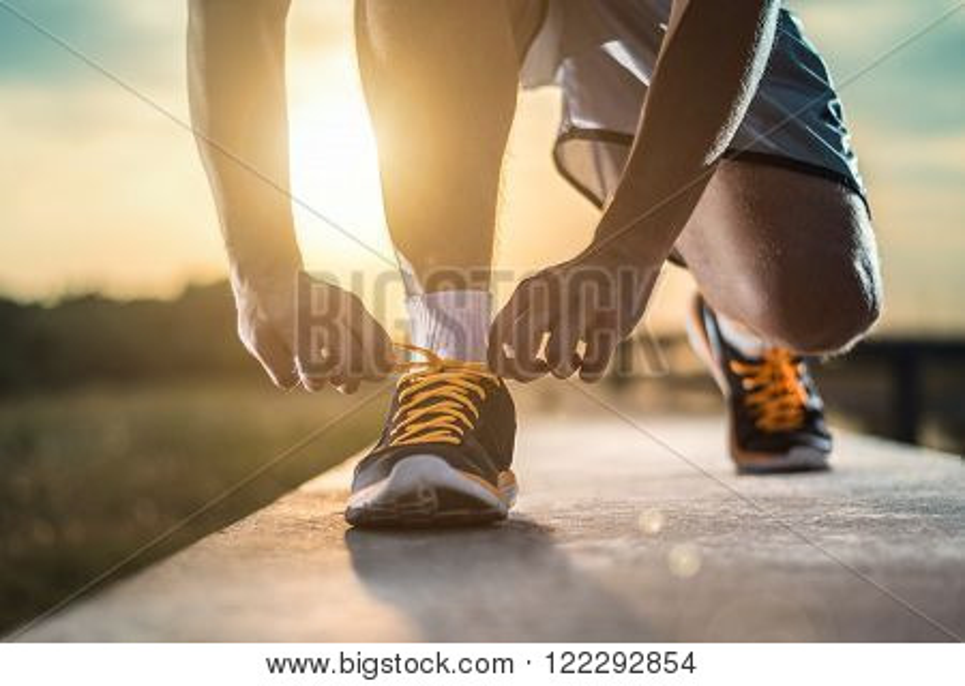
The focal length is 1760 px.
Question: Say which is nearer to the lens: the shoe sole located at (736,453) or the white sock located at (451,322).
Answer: That's the white sock.

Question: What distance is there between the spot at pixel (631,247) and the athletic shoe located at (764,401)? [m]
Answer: Somewhere around 0.604 meters.

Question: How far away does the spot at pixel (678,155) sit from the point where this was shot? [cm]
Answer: I'd say 135.4 centimeters.

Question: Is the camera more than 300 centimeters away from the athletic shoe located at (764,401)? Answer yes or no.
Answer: No.

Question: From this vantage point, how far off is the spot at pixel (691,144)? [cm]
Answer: I'd say 135.5 centimeters.

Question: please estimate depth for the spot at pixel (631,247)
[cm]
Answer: Its depth is about 134.7 centimeters.

